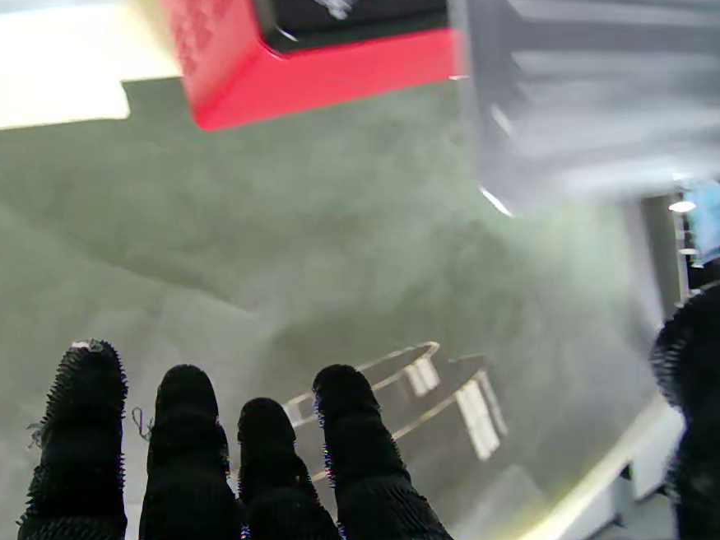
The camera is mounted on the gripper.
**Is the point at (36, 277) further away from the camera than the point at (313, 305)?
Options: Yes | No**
No

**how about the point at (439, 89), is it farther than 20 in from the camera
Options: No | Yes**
Yes

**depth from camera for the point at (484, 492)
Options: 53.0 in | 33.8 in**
33.8 in

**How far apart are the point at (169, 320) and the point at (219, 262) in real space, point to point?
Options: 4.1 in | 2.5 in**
4.1 in

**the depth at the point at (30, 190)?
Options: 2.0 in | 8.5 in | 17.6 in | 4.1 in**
17.6 in

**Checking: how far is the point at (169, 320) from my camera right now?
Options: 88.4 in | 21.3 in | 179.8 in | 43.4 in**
21.3 in

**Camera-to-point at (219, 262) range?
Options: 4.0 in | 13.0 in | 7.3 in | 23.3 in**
23.3 in

